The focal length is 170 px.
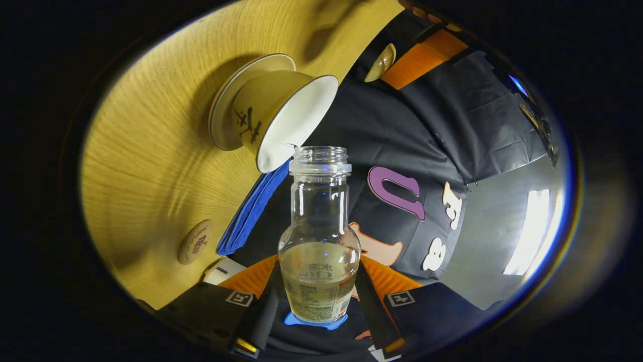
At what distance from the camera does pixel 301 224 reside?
101 mm

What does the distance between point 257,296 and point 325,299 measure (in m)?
0.051

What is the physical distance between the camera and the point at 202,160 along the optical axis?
4.44 inches

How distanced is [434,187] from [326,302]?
107.7cm

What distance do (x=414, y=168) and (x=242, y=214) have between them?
0.901m

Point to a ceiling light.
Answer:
[532, 231]

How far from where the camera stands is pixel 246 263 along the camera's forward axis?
49.0 centimetres

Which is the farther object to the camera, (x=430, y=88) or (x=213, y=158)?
(x=430, y=88)

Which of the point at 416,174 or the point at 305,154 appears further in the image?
the point at 416,174

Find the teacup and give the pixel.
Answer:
(281, 113)

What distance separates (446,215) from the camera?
86.3 cm

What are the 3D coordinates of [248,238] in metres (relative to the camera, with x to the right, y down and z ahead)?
(-0.269, 0.221, 0.523)

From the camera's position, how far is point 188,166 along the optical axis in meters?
0.096

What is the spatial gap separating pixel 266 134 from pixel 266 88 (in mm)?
34

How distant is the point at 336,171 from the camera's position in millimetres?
95

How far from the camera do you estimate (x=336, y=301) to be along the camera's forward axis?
3.68 inches

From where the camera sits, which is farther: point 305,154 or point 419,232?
point 419,232

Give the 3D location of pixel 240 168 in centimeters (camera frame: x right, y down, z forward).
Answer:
(-12.1, -2.9, 21.8)

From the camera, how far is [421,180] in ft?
2.702
